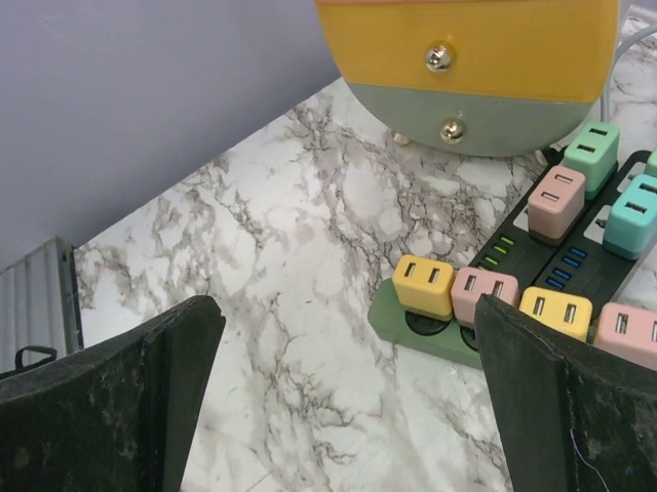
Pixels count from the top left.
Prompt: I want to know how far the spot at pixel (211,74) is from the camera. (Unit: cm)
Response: 56.8 cm

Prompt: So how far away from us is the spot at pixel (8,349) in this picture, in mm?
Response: 545 mm

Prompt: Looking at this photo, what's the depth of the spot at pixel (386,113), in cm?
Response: 42.5 cm

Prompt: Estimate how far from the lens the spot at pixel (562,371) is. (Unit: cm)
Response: 8.2 cm

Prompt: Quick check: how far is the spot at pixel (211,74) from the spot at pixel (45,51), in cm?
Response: 17.2 cm

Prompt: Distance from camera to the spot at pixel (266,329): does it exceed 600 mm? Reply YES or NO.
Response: NO

